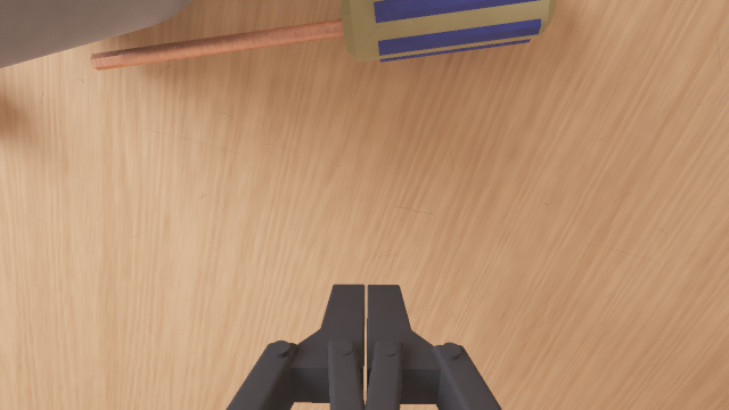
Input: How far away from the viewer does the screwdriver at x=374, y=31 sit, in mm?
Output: around 138 millimeters
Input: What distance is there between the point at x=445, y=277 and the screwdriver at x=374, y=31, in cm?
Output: around 11.3 centimeters
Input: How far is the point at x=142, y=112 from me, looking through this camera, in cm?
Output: around 17.3 centimeters
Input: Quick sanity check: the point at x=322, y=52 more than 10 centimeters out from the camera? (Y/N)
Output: Y
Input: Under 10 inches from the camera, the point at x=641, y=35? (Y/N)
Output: Y
